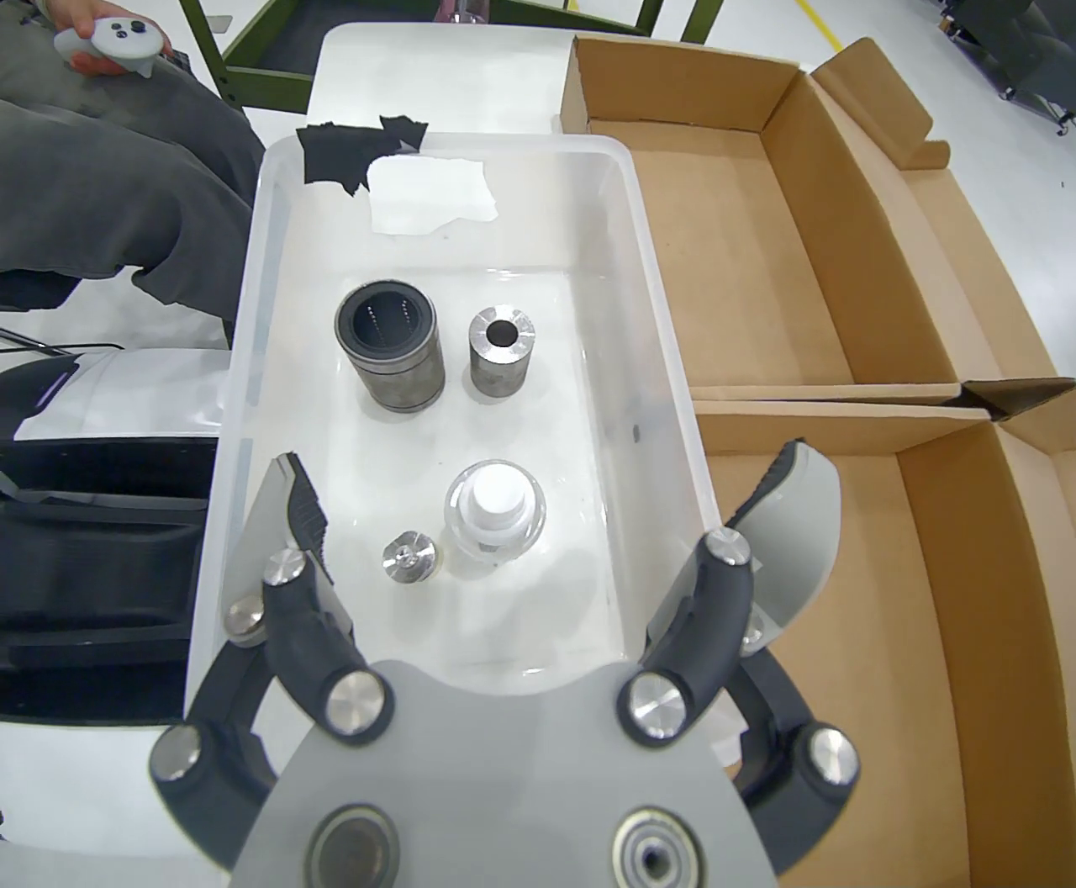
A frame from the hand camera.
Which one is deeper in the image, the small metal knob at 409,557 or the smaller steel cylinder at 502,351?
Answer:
smaller steel cylinder
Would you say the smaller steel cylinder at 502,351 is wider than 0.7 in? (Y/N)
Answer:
Y.
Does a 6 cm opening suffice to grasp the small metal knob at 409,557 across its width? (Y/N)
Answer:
Y.
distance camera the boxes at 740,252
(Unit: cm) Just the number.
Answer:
33.3
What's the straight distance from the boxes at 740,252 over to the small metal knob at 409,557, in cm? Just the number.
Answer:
34.8
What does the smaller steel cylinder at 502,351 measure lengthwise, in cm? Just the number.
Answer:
6.0
